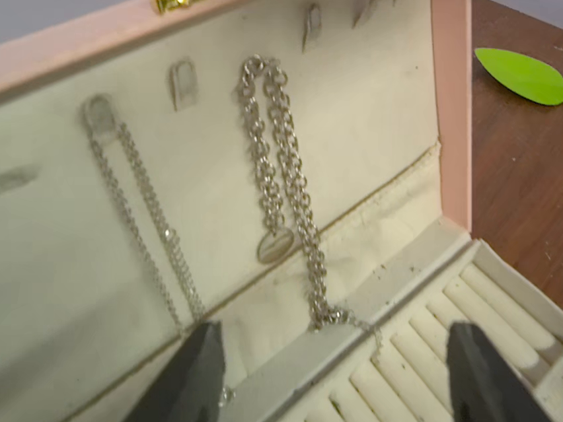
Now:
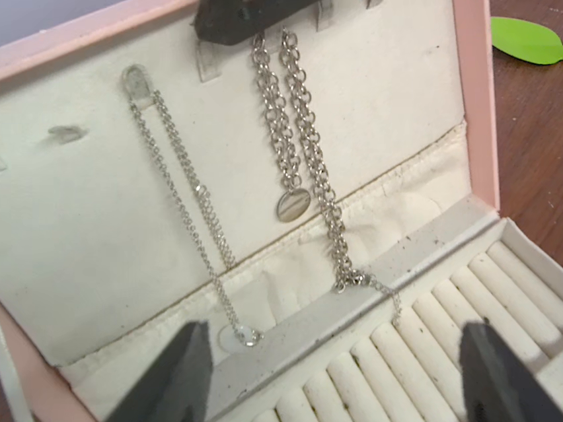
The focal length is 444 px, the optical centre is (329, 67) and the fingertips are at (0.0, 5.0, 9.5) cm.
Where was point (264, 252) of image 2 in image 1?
[238, 298]
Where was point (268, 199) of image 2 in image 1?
[247, 241]
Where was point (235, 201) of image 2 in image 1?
[207, 244]
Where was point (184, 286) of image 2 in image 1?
[147, 347]
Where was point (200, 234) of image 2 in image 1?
[167, 285]
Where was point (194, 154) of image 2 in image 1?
[163, 194]
